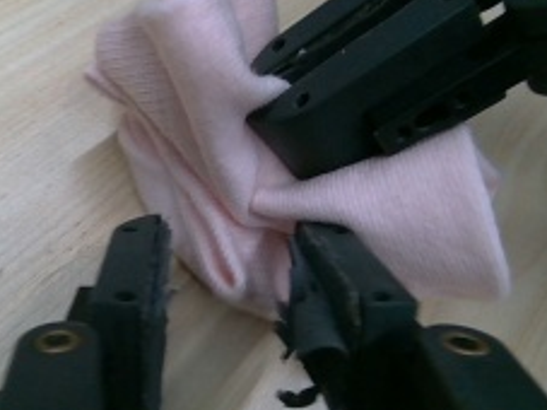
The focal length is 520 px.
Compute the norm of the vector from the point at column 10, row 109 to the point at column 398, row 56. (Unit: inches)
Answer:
3.6 inches.
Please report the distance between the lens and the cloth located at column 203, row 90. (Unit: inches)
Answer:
3.6 inches.
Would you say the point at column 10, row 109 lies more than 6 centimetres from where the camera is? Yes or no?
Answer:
Yes.
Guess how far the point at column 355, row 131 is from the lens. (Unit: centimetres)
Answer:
9.4 centimetres.
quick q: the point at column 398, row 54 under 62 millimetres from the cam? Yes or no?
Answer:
No.
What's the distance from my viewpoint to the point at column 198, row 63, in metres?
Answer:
0.088 metres.
